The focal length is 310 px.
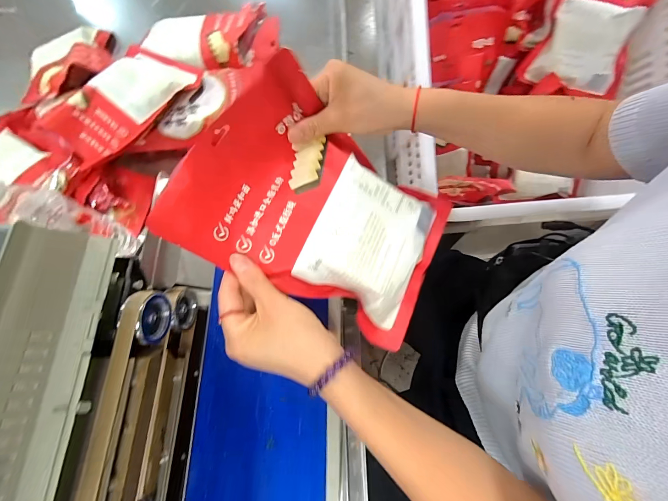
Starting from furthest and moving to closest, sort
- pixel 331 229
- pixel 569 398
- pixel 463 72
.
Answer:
pixel 463 72
pixel 331 229
pixel 569 398

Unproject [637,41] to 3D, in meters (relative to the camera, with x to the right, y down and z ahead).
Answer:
(0.550, -0.379, 0.567)

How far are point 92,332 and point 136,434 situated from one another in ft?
0.362

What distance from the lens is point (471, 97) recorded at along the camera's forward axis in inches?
12.64

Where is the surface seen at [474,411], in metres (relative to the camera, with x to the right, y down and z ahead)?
(0.172, 0.196, 0.383)

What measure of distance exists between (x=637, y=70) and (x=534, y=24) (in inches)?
8.35

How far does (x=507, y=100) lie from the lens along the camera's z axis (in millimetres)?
325

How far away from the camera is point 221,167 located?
276mm

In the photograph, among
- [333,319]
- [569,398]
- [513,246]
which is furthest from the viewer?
[513,246]

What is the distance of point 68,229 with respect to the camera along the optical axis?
40.4cm

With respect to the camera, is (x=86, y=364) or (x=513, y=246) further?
(x=513, y=246)

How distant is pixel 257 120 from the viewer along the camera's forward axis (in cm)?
28.6

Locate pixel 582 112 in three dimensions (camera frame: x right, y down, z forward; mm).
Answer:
(253, -140, 319)

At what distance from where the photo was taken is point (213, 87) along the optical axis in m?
0.570

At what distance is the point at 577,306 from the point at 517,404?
0.369 feet

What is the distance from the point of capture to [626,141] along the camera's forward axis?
0.933ft

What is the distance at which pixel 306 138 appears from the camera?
31.7cm

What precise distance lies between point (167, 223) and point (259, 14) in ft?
2.204

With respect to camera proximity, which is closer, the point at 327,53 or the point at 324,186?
the point at 324,186

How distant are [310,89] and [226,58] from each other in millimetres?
415

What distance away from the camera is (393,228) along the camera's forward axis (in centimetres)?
32.8

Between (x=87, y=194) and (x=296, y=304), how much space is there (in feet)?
1.638

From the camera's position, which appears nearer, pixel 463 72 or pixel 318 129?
pixel 318 129
